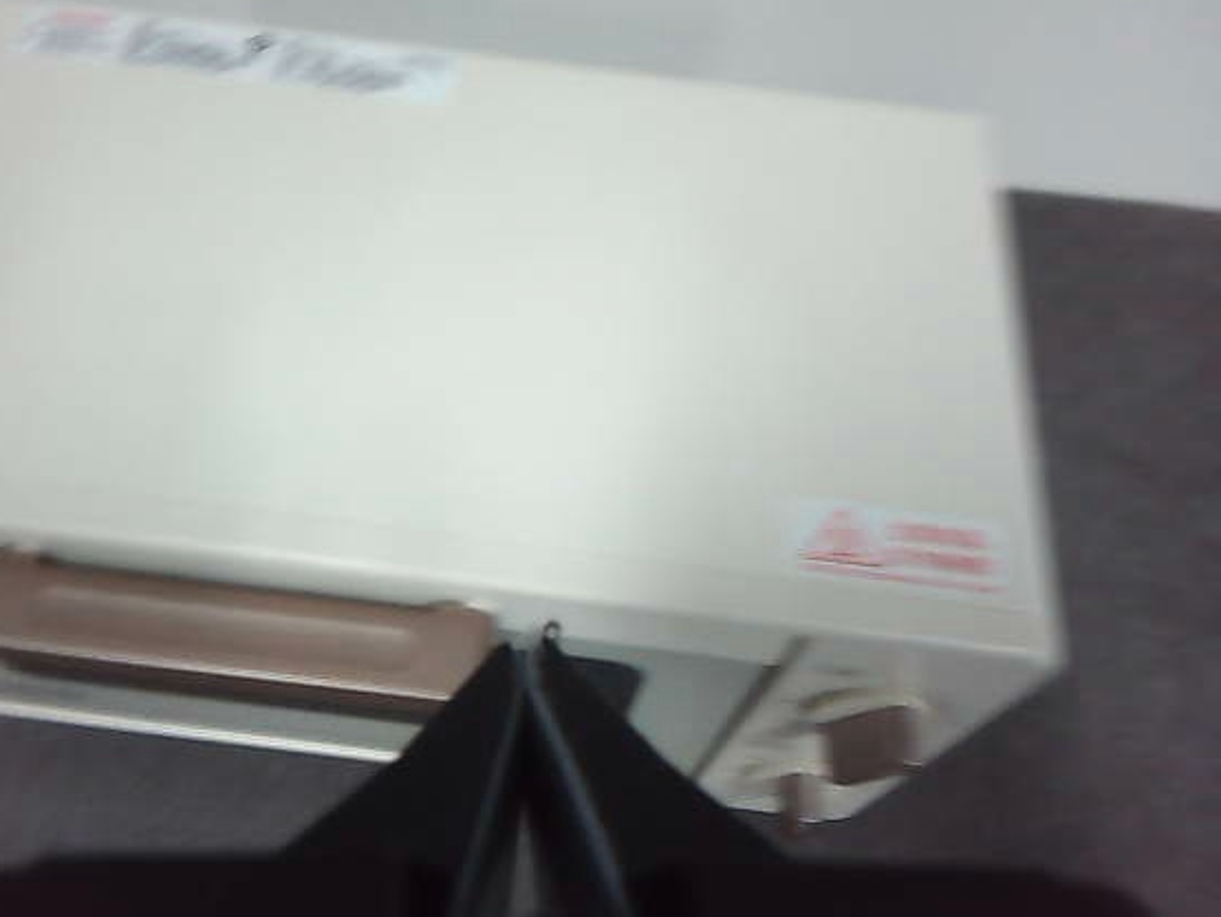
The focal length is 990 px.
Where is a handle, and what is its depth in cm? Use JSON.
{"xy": [47, 613], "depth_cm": 25.2}
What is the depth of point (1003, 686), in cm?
26.4
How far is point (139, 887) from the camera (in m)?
0.055
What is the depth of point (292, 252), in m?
0.300
